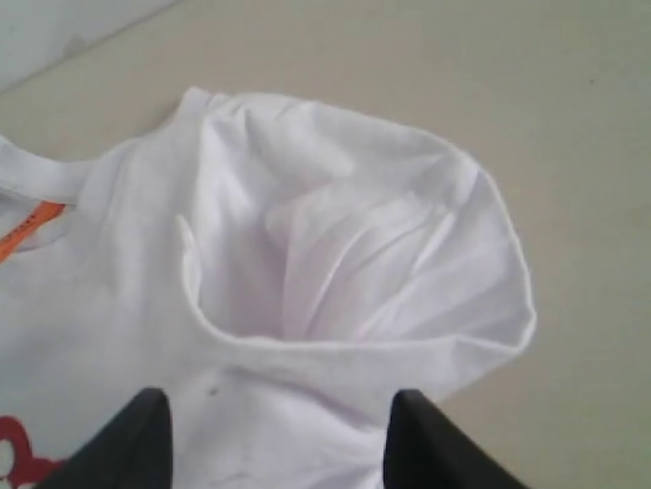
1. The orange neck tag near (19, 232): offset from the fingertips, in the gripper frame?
left 137 millimeters / down 23 millimeters / forward 212 millimeters
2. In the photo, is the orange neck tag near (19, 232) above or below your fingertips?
above
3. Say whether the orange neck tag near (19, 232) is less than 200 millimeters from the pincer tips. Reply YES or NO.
NO
